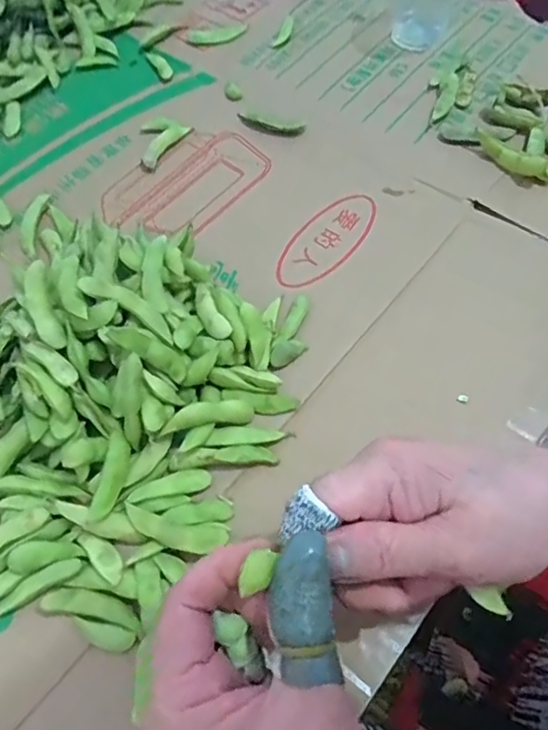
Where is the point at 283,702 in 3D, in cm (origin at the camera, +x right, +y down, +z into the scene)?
(0.3, 11.1, 18.5)

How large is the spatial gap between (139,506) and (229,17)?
448mm

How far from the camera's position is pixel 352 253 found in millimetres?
385

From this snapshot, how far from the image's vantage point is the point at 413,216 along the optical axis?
40.1 centimetres

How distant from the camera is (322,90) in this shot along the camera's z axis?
0.46m

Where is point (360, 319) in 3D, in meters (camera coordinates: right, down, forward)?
(0.056, -0.029, 0.365)

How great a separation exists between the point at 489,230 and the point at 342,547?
261mm

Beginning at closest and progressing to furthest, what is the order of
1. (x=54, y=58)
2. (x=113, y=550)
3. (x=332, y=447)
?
(x=113, y=550) < (x=332, y=447) < (x=54, y=58)

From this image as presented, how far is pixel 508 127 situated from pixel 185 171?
0.24 meters

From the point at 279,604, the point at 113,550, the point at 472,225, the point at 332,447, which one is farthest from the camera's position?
the point at 472,225

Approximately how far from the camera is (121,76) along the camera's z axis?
1.595 feet

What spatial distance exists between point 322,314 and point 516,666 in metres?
0.32

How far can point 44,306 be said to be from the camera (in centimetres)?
31.0

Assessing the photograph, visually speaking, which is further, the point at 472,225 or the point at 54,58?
the point at 54,58

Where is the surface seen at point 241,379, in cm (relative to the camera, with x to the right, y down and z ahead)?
(-1.9, 0.9, 32.9)

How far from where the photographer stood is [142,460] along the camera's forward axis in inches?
12.08

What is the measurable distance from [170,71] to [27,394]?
0.33 metres

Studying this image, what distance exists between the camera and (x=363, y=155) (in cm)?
42.6

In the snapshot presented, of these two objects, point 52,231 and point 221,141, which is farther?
point 221,141

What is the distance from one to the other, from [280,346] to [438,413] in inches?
4.00

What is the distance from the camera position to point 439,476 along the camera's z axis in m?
0.22

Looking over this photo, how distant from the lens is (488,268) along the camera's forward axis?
14.64 inches
